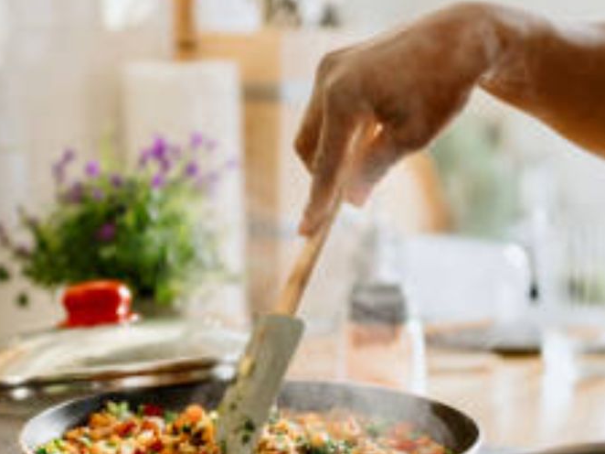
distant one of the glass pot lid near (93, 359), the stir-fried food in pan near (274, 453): glass pot lid
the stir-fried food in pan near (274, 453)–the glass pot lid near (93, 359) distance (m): 0.240
